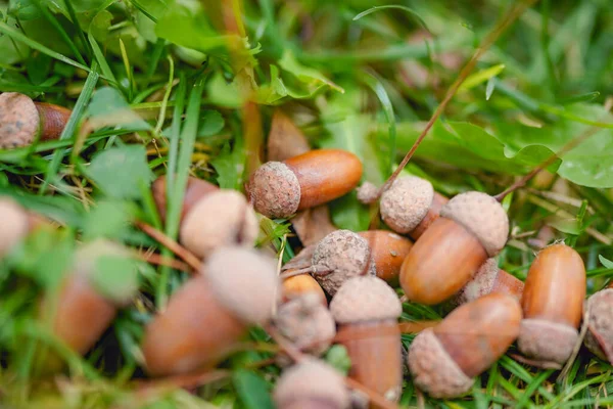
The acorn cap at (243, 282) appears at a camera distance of 15.3 cm.
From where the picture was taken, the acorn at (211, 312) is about 15.5 cm away.
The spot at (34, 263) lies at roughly 15.3 cm from the camera.
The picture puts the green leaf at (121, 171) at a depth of 17.4 cm.
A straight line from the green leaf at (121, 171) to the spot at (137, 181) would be 0.4 cm long.
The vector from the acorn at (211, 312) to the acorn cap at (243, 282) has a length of 0.8 cm.
